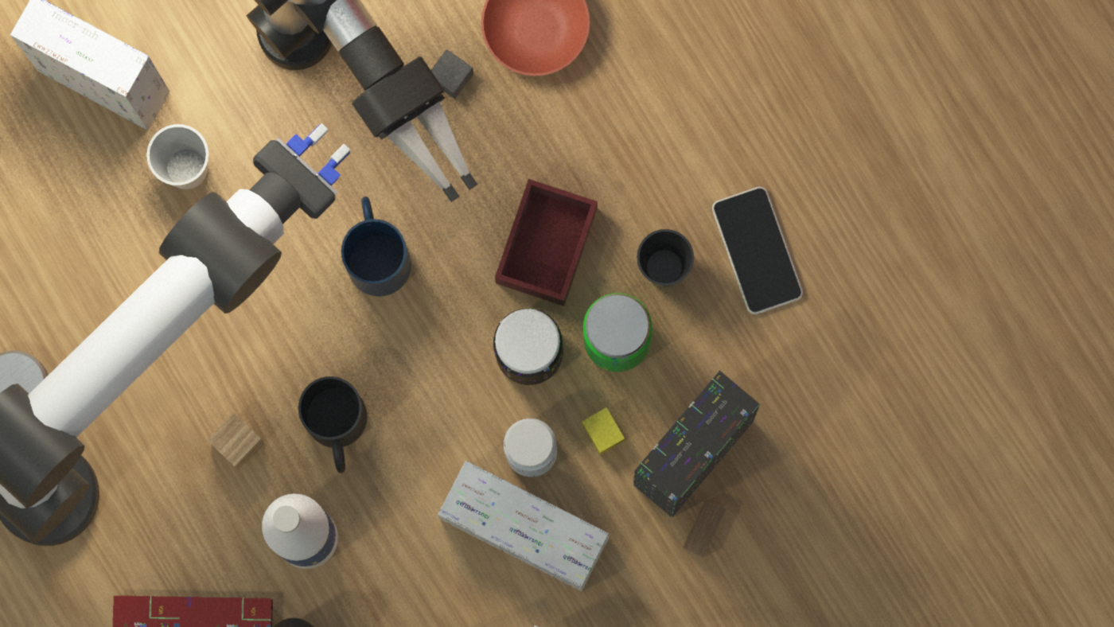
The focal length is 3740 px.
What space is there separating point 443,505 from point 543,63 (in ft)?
1.868

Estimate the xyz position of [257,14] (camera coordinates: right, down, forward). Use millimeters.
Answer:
(-362, -361, 4522)

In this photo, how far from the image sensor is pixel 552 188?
457.0 centimetres

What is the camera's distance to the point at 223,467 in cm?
458.2

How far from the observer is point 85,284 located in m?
4.615

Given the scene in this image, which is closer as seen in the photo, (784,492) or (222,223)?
(222,223)

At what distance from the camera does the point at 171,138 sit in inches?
180.18

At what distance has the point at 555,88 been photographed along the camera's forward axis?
15.221ft

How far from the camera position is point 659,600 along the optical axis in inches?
179.29

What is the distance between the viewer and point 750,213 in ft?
15.115

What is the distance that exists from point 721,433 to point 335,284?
549 mm

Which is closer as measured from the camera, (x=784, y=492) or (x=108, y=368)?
(x=108, y=368)

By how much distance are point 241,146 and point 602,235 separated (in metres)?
0.462

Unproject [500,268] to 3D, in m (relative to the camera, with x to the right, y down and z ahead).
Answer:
(-0.068, -0.055, 4.557)

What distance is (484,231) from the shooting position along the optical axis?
4.617 m

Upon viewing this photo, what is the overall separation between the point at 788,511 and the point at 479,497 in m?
0.382
